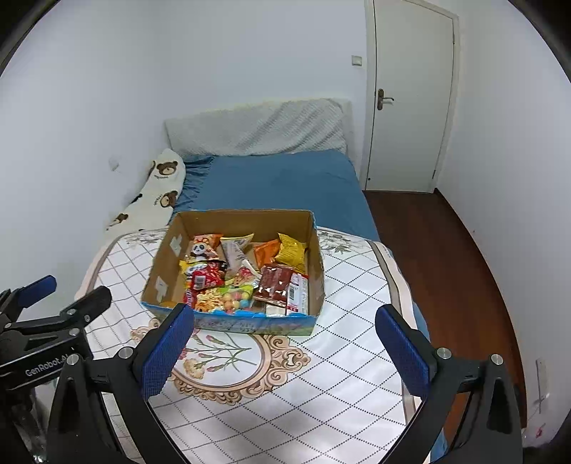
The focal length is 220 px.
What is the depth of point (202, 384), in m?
0.348
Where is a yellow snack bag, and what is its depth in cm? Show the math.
Location: (292, 250)
Endpoints: (286, 264), (297, 240)
Span in pixels = √((297 - 286)² + (264 - 240)²) = 26 px
True span ≈ 6.0 cm
Depth = focal length · true span / span in pixels = 220 · 6.0 / 26 = 50.8 cm
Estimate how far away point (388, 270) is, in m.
0.498
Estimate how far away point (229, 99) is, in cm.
143.2
